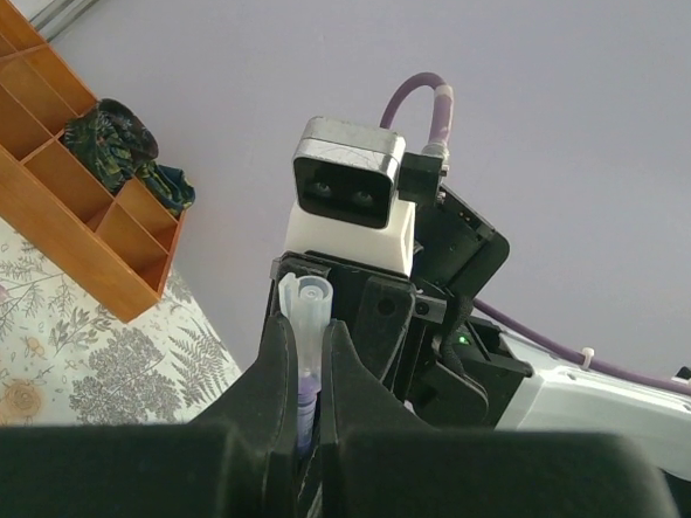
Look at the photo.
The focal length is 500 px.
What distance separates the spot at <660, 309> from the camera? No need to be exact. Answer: It's roughly 69 centimetres from the lens.
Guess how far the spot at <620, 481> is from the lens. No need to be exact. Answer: Depth: 3 centimetres.
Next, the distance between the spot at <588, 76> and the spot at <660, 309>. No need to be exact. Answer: About 32 centimetres.
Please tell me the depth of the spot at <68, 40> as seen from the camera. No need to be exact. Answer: Depth: 73 centimetres.
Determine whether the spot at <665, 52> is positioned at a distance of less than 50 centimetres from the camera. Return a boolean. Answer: False
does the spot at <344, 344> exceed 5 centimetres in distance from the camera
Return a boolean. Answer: True
